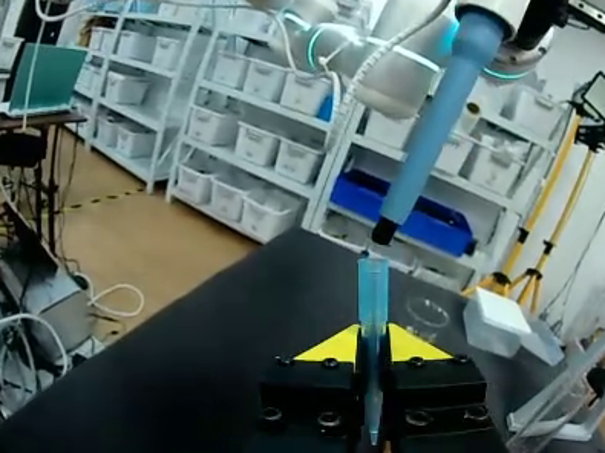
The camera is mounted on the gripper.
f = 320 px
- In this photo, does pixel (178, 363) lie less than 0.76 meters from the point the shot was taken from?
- yes
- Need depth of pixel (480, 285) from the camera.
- Roughly 158.3 centimeters from the viewpoint.
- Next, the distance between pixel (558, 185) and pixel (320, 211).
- It comes to 172.3 centimeters.
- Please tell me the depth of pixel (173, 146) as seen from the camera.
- Its depth is about 256.7 centimeters.
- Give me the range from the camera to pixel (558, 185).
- It's about 177.6 centimeters away.
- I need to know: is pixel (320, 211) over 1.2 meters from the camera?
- yes
